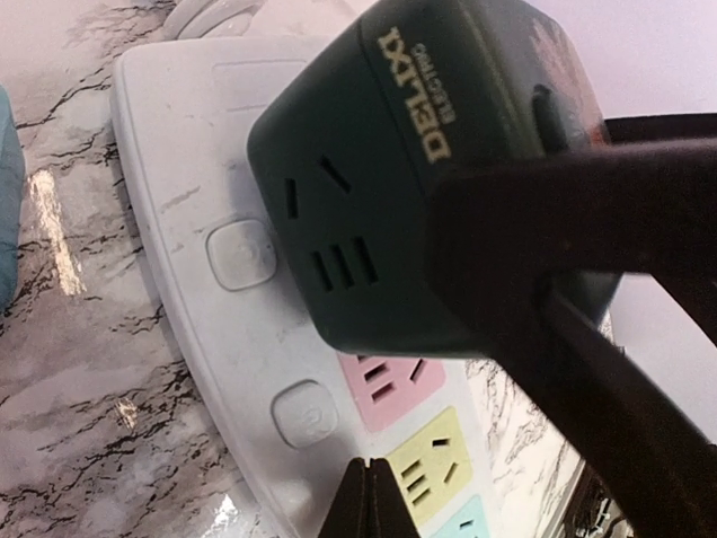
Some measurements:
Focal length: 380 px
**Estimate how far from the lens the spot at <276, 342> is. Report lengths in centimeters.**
Looking through the camera, the spot at <276, 342> is about 8.7 cm away.

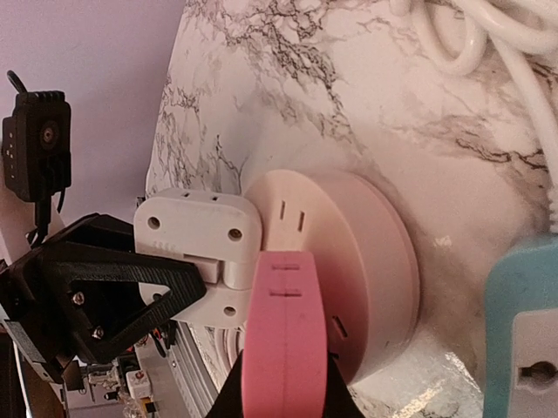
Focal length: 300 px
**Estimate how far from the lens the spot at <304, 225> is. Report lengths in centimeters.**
Looking through the camera, the spot at <304, 225> is about 10.7 cm away.

